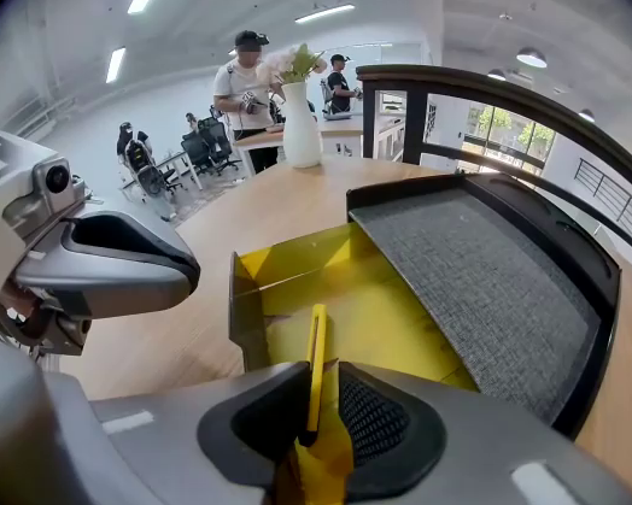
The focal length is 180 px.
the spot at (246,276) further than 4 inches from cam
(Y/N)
Y
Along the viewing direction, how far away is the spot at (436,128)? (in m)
5.072
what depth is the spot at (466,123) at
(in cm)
443.3
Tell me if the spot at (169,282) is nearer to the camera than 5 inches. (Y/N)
Y
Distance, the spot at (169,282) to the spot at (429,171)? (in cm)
49.6
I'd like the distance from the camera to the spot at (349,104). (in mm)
2327
